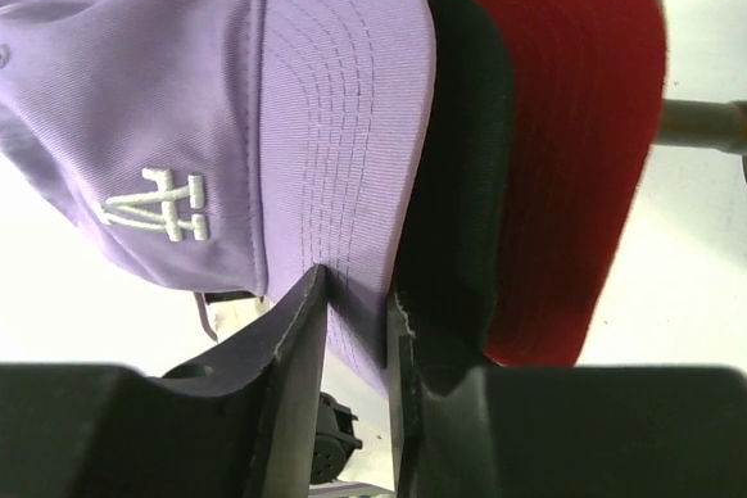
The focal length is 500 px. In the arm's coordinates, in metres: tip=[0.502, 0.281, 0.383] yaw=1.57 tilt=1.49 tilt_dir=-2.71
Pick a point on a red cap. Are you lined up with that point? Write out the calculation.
Red cap: pixel (573, 123)
Where the gripper would land if it went straight down: right of the image
Offset right in the image ~ 0.036 m, ignoring height (the point only appears left of the landing spot because of the viewpoint)
Offset up in the image ~ 0.038 m
Image right, in the arm's axes = (cos(yaw), sin(yaw)) = (cos(1.57), sin(1.57)) = (0.001, 1.000)
Image up, in the arm's axes = (-sin(yaw), cos(yaw)) = (-1.000, 0.001)
Move = offset right * image right + offset up * image up = 0.036 * (0.001, 1.000) + 0.038 * (-1.000, 0.001) = (-0.038, 0.036) m
Goal = tip + move = (0.502, 0.281) + (-0.038, 0.036) = (0.464, 0.317) m
Length of the move = sqrt((-0.038)**2 + 0.036**2) = 0.052 m
Lined up (within 0.02 m)? 0.052 >= 0.02, so no
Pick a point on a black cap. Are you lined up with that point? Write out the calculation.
Black cap: pixel (463, 162)
Where the gripper would land if it went straight down: right of the image
Offset right in the image ~ 0.038 m, ignoring height (the point only appears left of the landing spot because of the viewpoint)
Offset up in the image ~ 0.024 m
Image right, in the arm's axes = (cos(yaw), sin(yaw)) = (cos(1.57), sin(1.57)) = (0.001, 1.000)
Image up, in the arm's axes = (-sin(yaw), cos(yaw)) = (-1.000, 0.001)
Move = offset right * image right + offset up * image up = 0.038 * (0.001, 1.000) + 0.024 * (-1.000, 0.001) = (-0.024, 0.038) m
Goal = tip + move = (0.502, 0.281) + (-0.024, 0.038) = (0.478, 0.319) m
Length of the move = sqrt((-0.024)**2 + 0.038**2) = 0.045 m
Lined up (within 0.02 m)? 0.045 >= 0.02, so no
